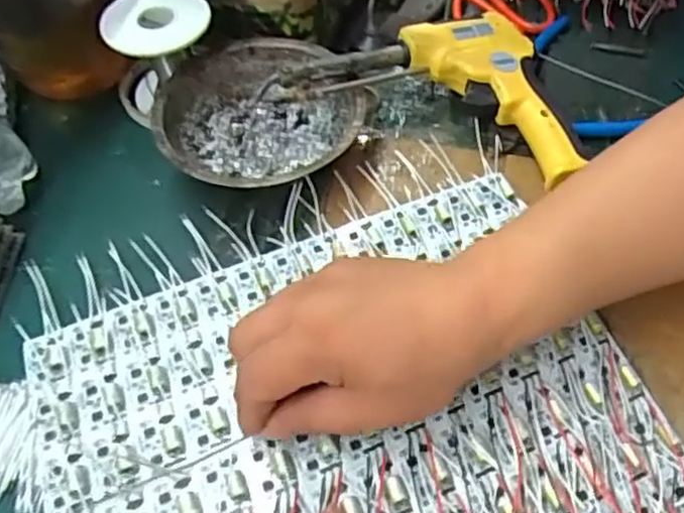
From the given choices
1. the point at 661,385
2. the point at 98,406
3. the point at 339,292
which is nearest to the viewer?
the point at 339,292

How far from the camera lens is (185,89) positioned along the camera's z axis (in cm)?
46.5

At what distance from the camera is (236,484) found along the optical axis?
1.126 feet

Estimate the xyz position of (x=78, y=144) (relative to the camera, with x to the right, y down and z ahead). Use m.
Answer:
(-0.170, -0.075, 0.489)

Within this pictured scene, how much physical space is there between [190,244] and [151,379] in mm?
83

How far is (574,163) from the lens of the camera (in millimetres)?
394

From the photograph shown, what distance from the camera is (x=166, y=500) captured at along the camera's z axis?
1.141 feet

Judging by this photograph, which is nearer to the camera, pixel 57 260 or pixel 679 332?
pixel 679 332

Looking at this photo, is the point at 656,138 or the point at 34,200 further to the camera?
the point at 34,200

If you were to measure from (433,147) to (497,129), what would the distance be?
0.152 feet

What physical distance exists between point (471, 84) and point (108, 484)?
0.308 meters

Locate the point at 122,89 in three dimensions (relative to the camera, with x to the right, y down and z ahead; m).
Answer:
(-0.148, -0.118, 0.507)

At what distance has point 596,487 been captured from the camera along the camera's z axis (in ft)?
1.038

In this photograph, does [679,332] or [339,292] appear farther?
[679,332]

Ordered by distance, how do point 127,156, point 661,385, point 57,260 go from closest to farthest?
point 661,385 < point 57,260 < point 127,156

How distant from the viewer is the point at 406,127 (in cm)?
46.9

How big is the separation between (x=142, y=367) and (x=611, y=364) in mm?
251

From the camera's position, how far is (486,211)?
0.417m

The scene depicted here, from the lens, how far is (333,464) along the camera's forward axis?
34.6 centimetres

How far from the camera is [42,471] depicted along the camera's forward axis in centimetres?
36.4

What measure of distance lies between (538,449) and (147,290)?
0.234 metres

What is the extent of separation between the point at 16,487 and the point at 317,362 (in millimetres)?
170

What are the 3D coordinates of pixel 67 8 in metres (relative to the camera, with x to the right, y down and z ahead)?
(-0.166, -0.155, 0.456)
